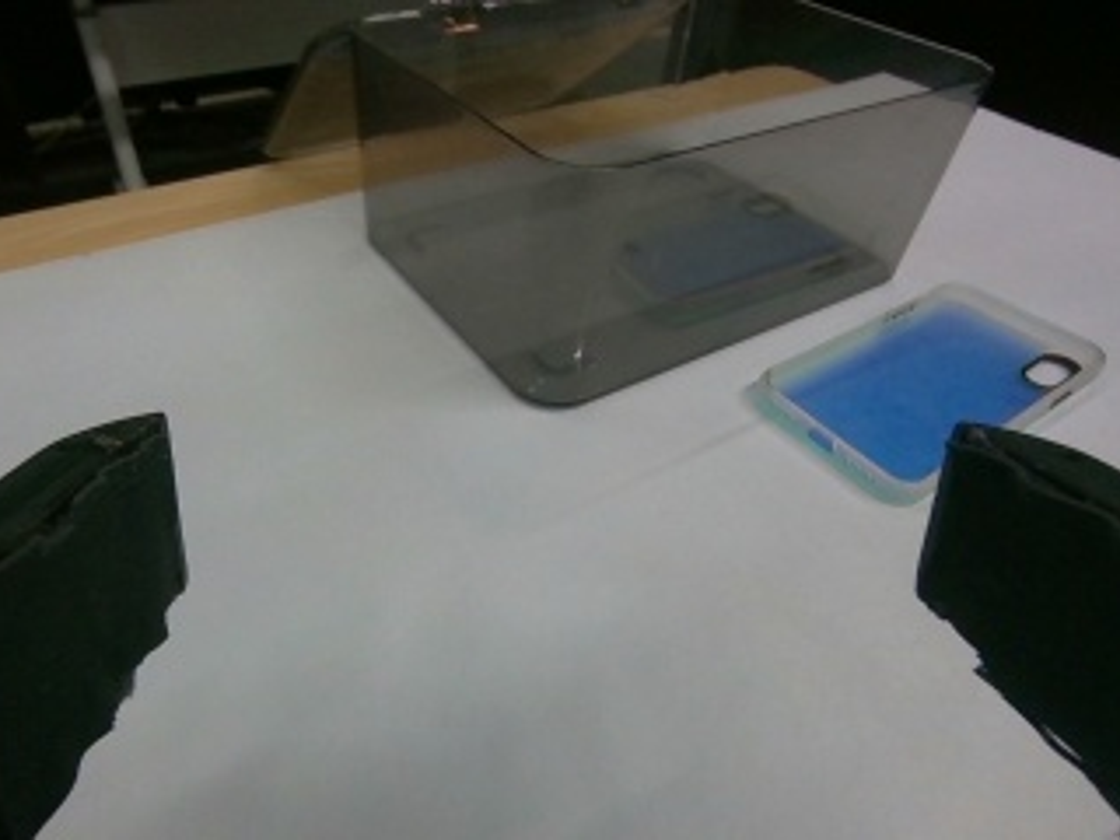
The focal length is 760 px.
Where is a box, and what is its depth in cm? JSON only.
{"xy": [652, 166], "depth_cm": 23.4}
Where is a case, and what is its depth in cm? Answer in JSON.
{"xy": [957, 358], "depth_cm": 33.0}
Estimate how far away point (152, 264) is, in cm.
35.7
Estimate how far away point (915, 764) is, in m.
0.199
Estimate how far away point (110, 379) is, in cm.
29.6
